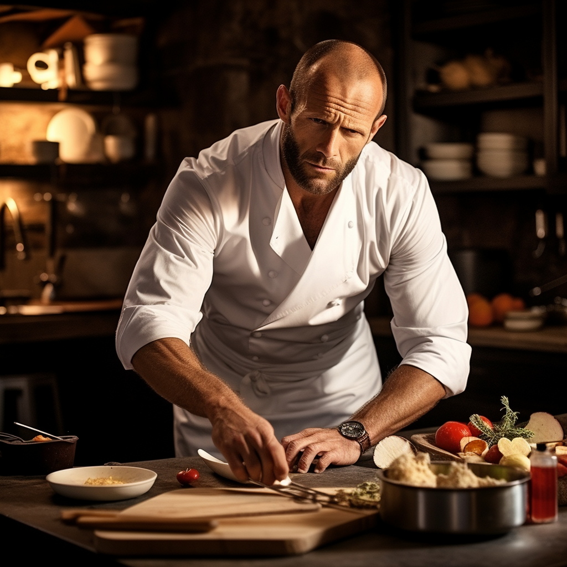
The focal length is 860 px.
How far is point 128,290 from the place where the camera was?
1.79 metres

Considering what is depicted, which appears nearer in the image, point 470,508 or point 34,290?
point 470,508

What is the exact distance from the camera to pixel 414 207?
2.04 meters

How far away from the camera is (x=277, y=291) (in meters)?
2.01

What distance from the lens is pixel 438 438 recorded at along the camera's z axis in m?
1.54

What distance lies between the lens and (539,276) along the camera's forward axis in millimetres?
3891

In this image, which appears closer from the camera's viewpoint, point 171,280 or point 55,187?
point 171,280

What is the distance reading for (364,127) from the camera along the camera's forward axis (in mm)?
1814

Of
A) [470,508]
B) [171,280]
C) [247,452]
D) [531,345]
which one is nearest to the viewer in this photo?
[470,508]

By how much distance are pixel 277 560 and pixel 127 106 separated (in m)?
3.63

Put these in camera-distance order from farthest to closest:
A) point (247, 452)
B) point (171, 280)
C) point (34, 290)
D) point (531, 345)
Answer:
point (34, 290) → point (531, 345) → point (171, 280) → point (247, 452)

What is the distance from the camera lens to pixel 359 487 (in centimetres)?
131

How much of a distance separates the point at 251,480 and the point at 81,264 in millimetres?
3333

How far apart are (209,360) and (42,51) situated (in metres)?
2.94

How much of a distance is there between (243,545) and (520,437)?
588 millimetres

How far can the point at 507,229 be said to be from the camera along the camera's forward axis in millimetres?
3977

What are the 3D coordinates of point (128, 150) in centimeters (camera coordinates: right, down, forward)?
(-78, -67, 437)

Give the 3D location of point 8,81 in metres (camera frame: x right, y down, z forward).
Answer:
(-1.32, -0.97, 4.14)

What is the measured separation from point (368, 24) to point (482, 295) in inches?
54.2

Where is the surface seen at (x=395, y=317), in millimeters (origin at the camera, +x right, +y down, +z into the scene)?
(267, 82, 2066)

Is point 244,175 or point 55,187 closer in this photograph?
point 244,175

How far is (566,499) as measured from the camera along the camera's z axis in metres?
1.32

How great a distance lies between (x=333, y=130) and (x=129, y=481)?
0.82m
